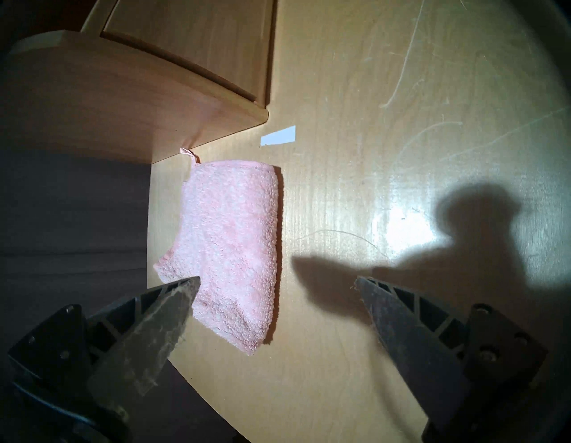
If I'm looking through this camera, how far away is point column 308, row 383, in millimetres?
189 mm
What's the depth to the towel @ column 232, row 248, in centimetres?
24.8 cm
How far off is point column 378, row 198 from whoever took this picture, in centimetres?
15.2 cm
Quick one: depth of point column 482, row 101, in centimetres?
10.6 cm
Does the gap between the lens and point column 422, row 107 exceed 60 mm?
yes
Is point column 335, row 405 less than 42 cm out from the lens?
yes
